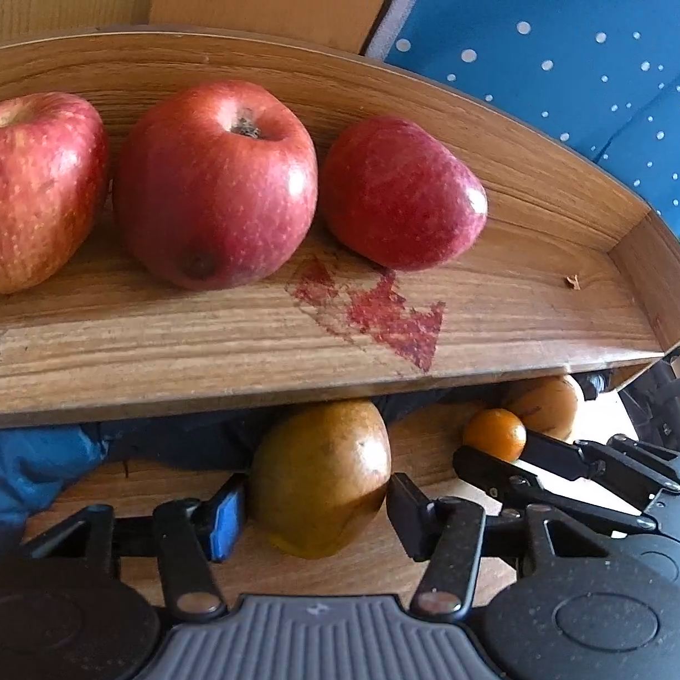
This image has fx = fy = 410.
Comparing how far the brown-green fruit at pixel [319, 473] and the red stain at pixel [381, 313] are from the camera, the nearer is the brown-green fruit.
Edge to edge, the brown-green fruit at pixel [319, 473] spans five centimetres.
